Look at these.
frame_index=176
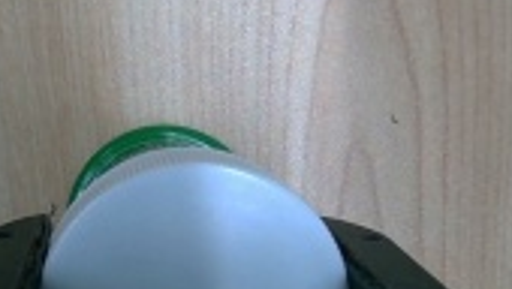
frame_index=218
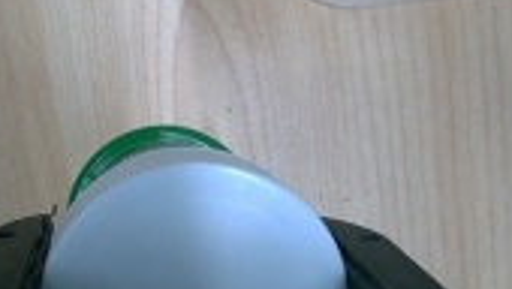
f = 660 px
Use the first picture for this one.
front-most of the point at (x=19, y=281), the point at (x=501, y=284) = the point at (x=19, y=281)
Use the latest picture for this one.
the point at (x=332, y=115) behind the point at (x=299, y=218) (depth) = 135 millimeters
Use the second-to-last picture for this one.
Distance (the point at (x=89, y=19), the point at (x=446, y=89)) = 73 millimeters
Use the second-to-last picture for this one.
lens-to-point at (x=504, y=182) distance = 150 millimeters
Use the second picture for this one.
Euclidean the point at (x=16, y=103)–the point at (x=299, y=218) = 141 millimeters
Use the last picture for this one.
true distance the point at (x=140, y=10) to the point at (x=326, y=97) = 65 millimeters
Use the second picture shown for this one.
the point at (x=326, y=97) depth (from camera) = 221 millimeters
